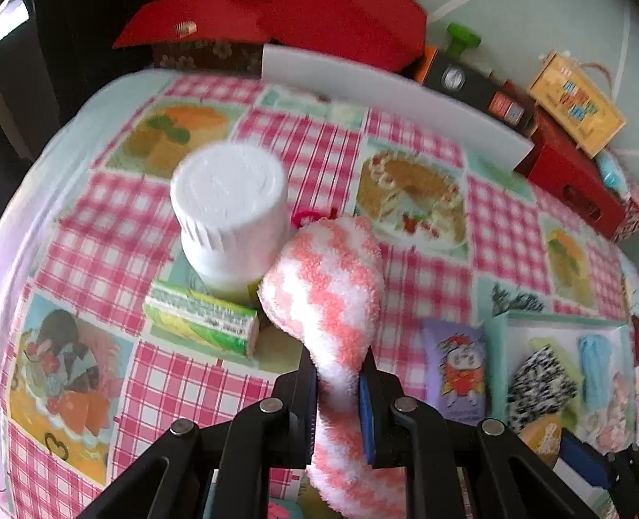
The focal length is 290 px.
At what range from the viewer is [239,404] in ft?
0.521

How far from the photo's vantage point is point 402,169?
0.874 ft

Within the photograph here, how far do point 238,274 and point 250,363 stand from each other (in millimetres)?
71

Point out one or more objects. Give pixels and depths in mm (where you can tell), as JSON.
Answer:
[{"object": "white board", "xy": [390, 95], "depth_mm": 323}, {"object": "green box", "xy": [198, 319], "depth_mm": 136}, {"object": "fluffy pink-and-white striped sock", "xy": [330, 282], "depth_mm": 106}, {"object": "white-capped bottle", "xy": [230, 216], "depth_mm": 103}, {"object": "red hair tie", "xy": [308, 216]}]

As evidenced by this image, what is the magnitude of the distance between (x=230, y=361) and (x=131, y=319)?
0.079 m

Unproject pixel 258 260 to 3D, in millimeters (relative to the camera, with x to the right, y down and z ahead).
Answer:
(-28, 1, 131)

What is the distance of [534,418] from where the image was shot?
0.146m

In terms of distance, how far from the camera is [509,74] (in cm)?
44.4

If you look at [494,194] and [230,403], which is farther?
[494,194]

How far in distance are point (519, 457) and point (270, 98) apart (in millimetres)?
344

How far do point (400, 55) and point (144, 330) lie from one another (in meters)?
0.390

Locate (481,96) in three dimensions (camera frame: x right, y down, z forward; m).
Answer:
(0.211, -0.221, 0.294)

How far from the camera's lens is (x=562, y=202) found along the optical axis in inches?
15.14

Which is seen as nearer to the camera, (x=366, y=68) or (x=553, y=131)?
(x=366, y=68)

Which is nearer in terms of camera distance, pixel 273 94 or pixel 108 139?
pixel 108 139

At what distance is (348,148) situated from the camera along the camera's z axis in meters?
0.264

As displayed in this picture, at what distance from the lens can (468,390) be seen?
0.167m

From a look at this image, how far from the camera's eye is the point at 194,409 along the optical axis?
0.498 ft
